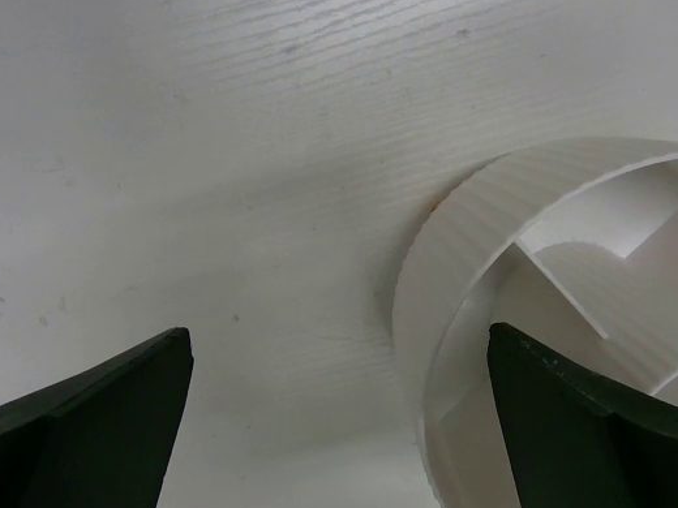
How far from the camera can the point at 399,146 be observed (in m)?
0.215

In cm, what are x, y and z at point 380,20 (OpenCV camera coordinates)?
(1.6, -9.1, 20.2)

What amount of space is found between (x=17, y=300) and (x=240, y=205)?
10.7cm

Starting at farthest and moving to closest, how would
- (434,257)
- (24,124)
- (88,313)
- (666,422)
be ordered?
1. (88,313)
2. (24,124)
3. (434,257)
4. (666,422)

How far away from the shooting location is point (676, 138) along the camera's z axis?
0.219 meters

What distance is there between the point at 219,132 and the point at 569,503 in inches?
7.00

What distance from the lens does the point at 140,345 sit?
0.417 ft

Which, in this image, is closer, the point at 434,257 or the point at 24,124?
the point at 434,257

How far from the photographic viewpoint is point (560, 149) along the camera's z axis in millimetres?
190

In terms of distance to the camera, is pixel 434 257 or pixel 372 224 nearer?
pixel 434 257

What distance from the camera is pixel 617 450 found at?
0.073 meters

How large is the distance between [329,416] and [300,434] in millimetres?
17

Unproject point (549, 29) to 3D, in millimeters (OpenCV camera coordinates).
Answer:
(84, -90, 205)

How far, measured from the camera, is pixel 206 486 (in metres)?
0.259

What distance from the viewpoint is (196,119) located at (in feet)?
0.686

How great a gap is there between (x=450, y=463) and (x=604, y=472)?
4.51 inches

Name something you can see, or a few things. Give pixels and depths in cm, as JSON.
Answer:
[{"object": "round white bowl", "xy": [459, 278], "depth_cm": 14.4}]

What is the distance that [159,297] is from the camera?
22.9 cm
